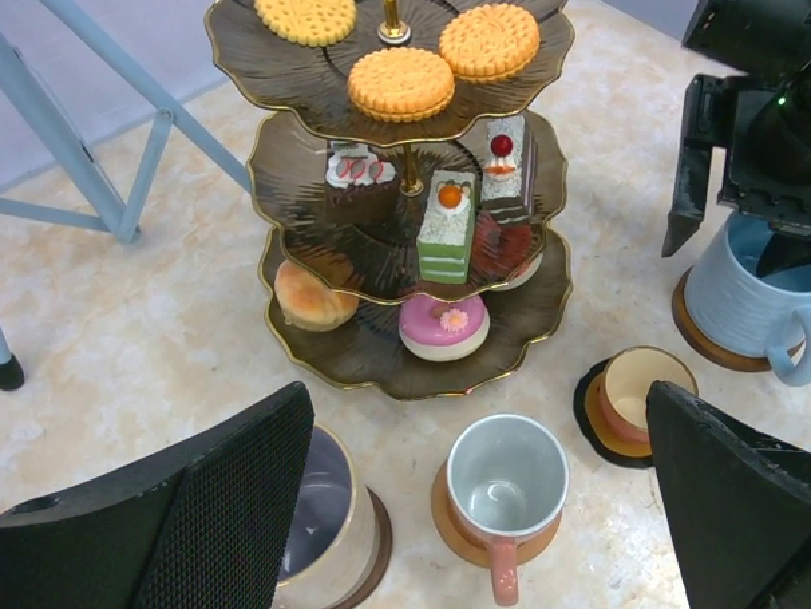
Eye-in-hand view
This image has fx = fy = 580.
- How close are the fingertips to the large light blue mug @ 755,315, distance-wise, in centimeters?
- The large light blue mug @ 755,315 is 33.0 centimeters away.
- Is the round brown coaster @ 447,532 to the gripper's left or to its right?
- Left!
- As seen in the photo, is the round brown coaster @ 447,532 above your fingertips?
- No.
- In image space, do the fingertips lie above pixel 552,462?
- Yes.
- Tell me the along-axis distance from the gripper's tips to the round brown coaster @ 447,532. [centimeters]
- Around 6.0 centimeters to go.
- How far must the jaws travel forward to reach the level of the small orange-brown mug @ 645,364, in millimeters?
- Roughly 154 millimeters.
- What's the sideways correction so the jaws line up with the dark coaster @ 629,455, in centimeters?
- For the dark coaster @ 629,455: 10.9 centimeters right.
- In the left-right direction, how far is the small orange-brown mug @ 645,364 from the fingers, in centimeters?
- Roughly 11.5 centimeters right for the small orange-brown mug @ 645,364.
